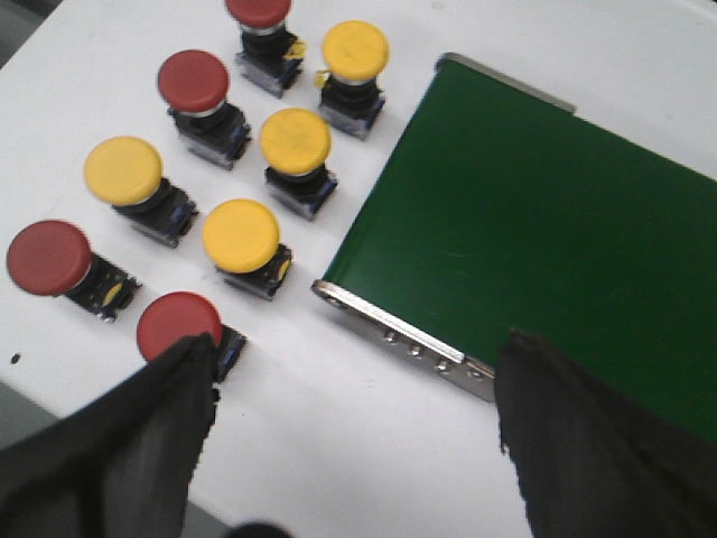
> Grasp planning: width of the yellow-capped button at pixel x=123, y=168? Measure in cm. No need to be exact. Reply in plain English.
I'd put it at 4 centimetres.
> What's the distance from my viewpoint to the yellow-capped button at pixel x=123, y=168? Measure in cm. No need to be exact. Reply in plain English.
Close to 28 centimetres.
> How much distance separates the camera from the round red mushroom-capped button at pixel x=48, y=258? Measure in cm. No need to be exact. Reply in plain English.
Its depth is about 26 centimetres.
